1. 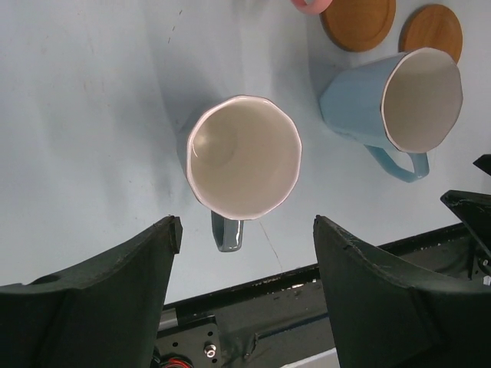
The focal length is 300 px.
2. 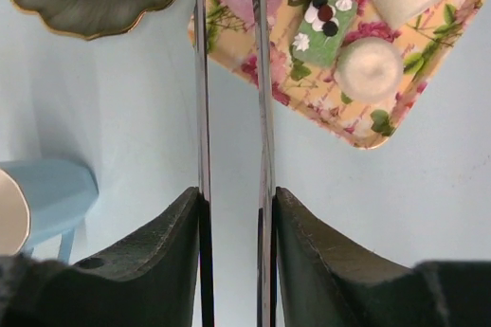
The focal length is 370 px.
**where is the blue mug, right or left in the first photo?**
right

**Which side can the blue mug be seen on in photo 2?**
left

